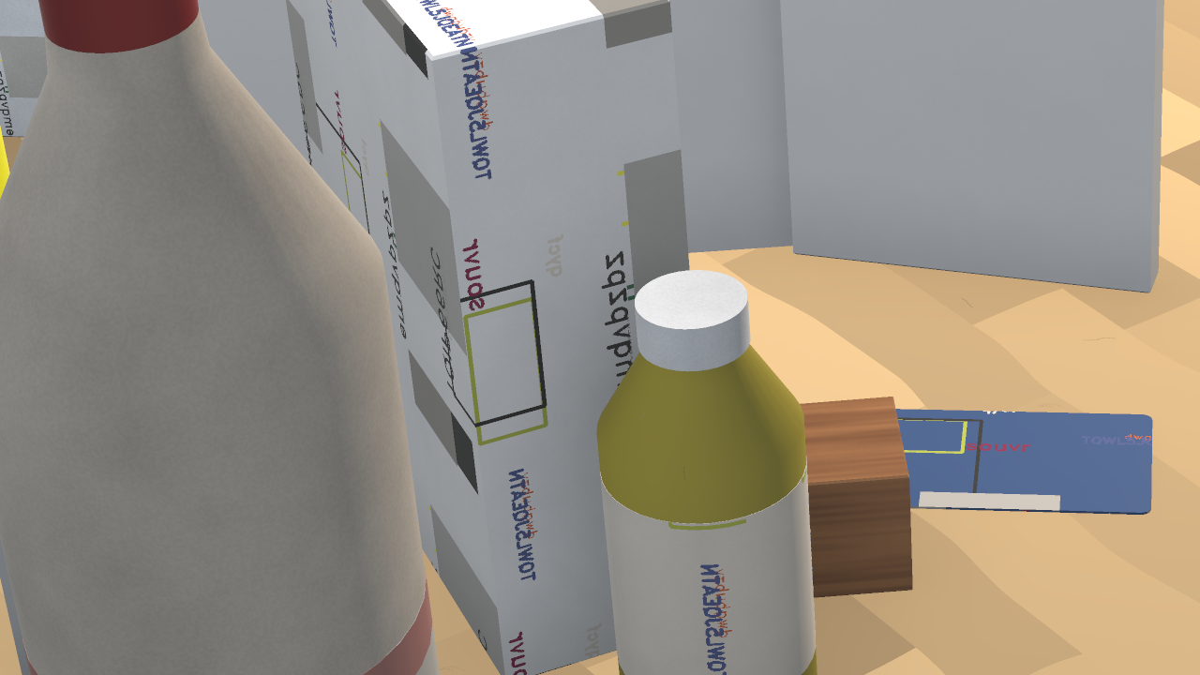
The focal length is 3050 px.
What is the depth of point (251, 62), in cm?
104.2
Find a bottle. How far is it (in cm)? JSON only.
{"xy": [706, 493], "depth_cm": 80.4}
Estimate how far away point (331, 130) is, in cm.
90.6
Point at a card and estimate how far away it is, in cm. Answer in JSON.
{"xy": [1028, 460], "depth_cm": 95.5}
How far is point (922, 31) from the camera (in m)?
1.01
